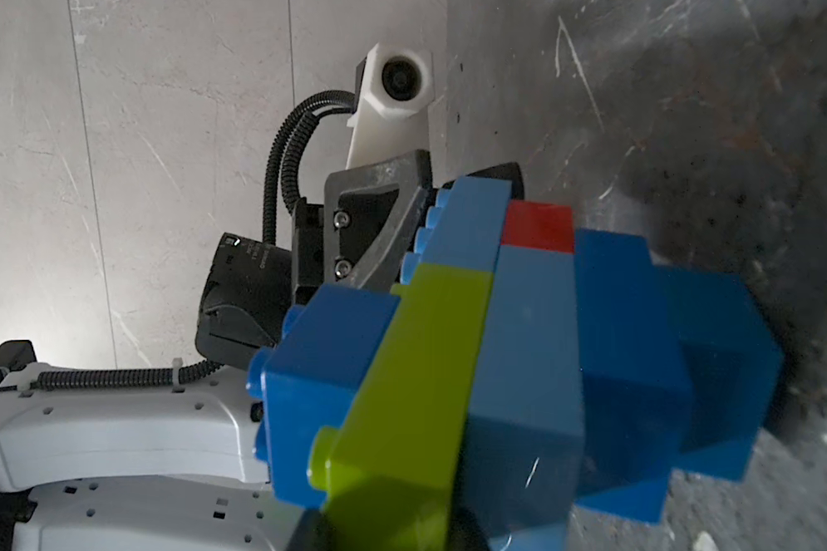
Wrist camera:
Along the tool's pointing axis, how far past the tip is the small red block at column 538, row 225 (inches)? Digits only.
2.3
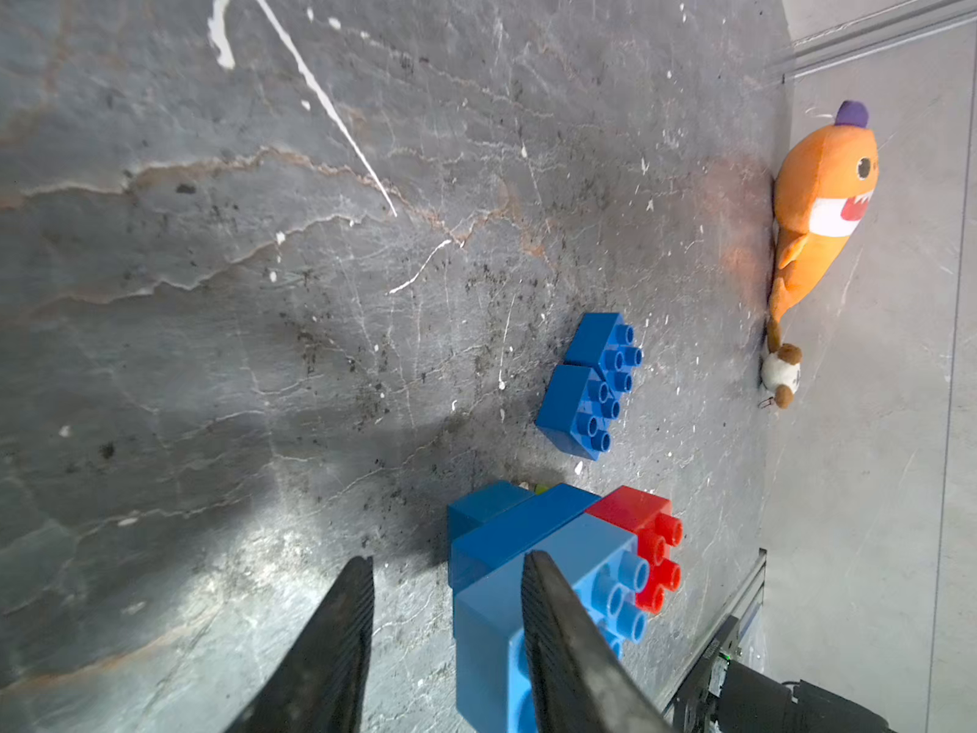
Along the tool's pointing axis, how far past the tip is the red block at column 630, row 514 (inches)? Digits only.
1.7
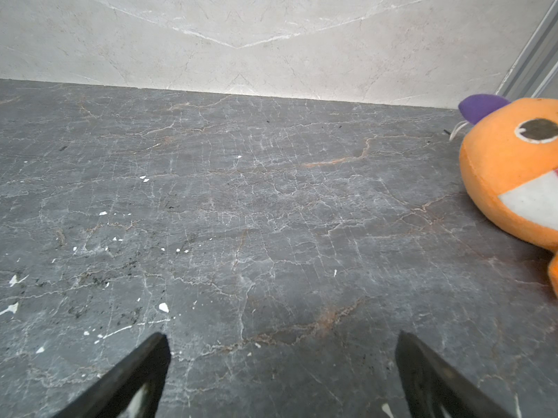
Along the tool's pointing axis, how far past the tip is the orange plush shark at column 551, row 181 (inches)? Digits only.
3.5
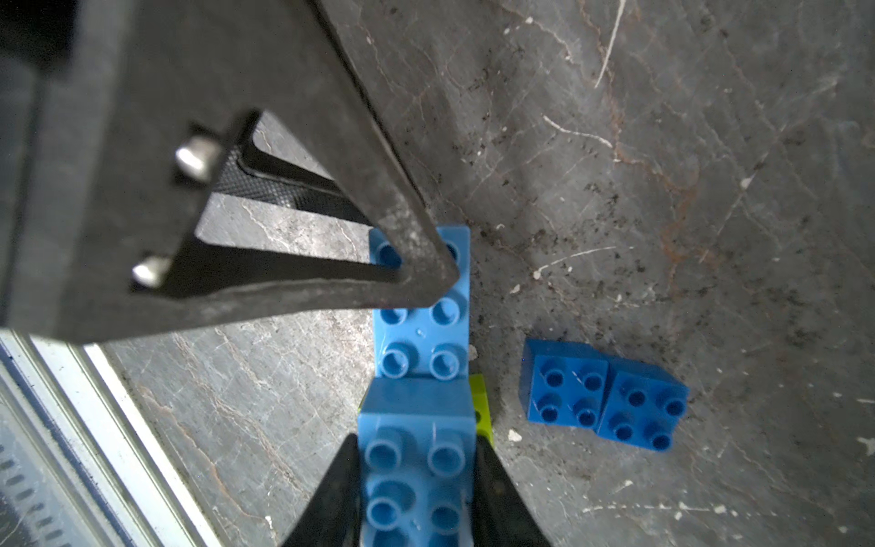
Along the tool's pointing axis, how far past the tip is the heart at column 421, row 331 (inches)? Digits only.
0.6
